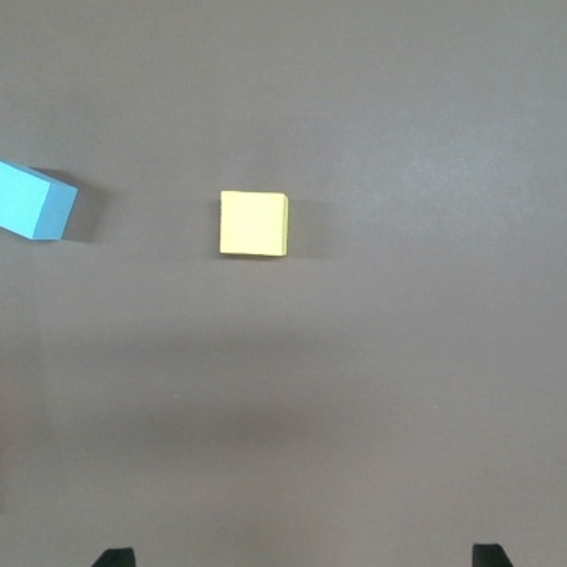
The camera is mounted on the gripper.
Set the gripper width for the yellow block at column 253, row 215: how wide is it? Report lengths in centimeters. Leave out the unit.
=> 6.5
